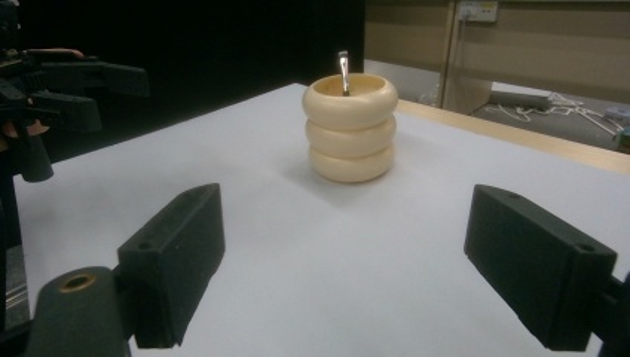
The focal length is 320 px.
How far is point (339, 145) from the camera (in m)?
0.336
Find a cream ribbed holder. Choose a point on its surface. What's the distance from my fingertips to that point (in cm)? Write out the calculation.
Where the fingertips would meet: pixel (339, 197), depth: about 11.2 cm
Cream ribbed holder: pixel (351, 122), depth: about 32.0 cm
Forward = object depth - fingertip depth = 32.0 - 11.2 = 20.8 cm
Right of the fingertips: about 2.8 cm
Down from the fingertips: about -6.2 cm
Straight-line distance = sqrt(forward^2 + right^2 + down^2) = sqrt(20.8^2 + 2.8^2 + (-6.2)^2) = 21.9 cm
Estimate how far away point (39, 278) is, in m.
0.283
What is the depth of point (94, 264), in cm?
29.2
